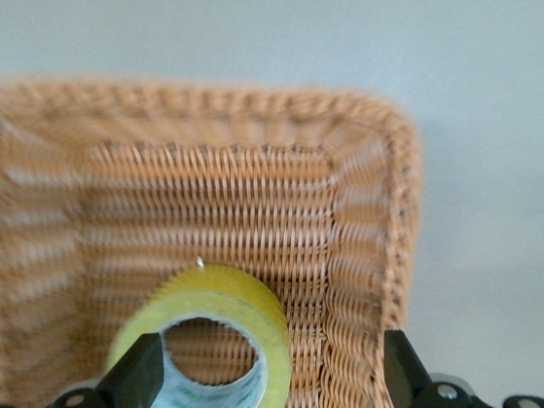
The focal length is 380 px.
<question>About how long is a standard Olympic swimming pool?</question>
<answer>50 metres</answer>
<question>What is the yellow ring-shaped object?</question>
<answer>It is a roll of yellow tape.</answer>
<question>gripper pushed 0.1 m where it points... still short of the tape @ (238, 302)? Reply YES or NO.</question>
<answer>NO</answer>
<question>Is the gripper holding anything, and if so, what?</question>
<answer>No, nothing is held.</answer>
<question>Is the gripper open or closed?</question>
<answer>The gripper is open, with its two fingers wide apart.</answer>
